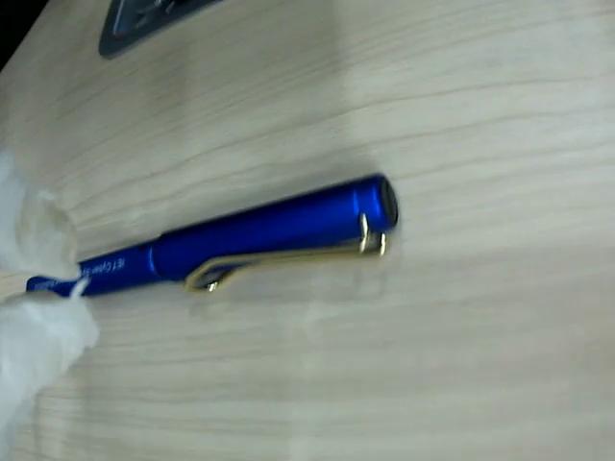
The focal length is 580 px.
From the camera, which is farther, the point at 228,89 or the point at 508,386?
the point at 228,89

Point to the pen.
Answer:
(259, 235)

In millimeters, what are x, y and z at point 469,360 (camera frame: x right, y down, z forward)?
(27, 24, 112)

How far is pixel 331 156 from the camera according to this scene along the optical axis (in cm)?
13.5

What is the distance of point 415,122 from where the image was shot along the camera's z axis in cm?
12.5

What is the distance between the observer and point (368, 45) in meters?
0.134

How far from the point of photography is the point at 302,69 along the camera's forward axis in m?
0.142

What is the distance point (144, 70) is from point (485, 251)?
5.09 inches

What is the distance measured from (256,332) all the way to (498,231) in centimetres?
6.4

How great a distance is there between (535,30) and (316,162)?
6.2 cm

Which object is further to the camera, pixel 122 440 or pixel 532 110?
pixel 122 440

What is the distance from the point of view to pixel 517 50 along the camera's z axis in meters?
0.114

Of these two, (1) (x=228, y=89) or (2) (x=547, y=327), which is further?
(1) (x=228, y=89)

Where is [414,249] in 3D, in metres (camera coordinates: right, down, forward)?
(0.017, 0.001, 0.122)

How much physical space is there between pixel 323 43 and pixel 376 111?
26mm

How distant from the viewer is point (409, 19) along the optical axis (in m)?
0.128

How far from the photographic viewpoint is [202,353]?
149 millimetres

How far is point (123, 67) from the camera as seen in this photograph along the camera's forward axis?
0.185 m
